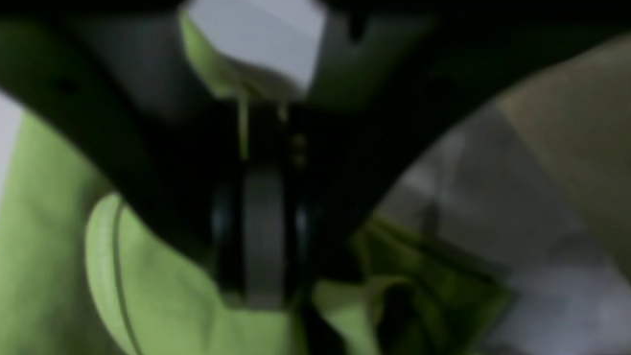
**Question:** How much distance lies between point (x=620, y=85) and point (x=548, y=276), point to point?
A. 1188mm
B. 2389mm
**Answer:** A

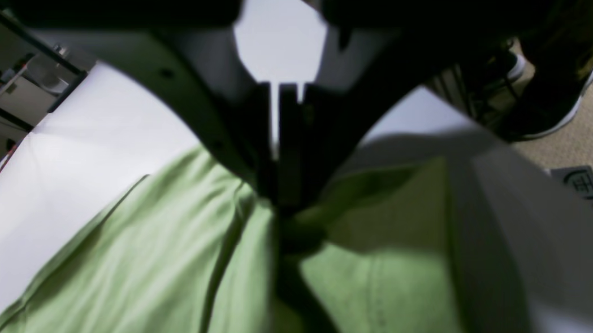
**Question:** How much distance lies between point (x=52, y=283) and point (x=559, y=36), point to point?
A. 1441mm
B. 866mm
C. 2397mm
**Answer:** B

